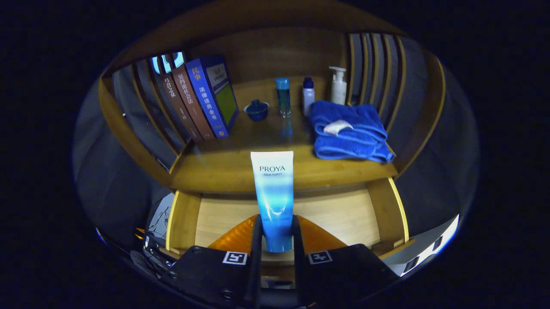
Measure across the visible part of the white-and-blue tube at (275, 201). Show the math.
True span: about 3.4 cm
Edge pixels: (257, 202), (293, 201)
Apparent span = sqrt((293 - 257)^2 + (202 - 201)^2) = 36 px
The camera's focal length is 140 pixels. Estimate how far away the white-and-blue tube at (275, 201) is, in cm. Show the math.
Distance from the camera = focal length * true span / apparent span = 140 * 3.4 / 36 = 13.2 cm
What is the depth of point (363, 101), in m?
0.317
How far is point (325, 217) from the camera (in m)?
0.299
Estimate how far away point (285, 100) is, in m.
0.360
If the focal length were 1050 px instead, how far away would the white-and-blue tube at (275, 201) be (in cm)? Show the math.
Distance from the camera = focal length * true span / apparent span = 1050 * 3.4 / 36 = 99.2 cm
